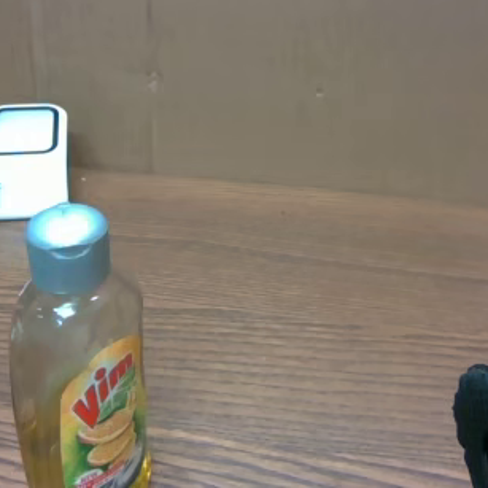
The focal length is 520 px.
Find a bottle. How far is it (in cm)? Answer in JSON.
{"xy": [75, 336], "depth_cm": 19.8}
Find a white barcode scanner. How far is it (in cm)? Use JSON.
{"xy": [21, 186], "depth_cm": 51.4}
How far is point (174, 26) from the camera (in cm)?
57.5
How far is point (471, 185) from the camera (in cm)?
59.4
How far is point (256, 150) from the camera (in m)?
0.62
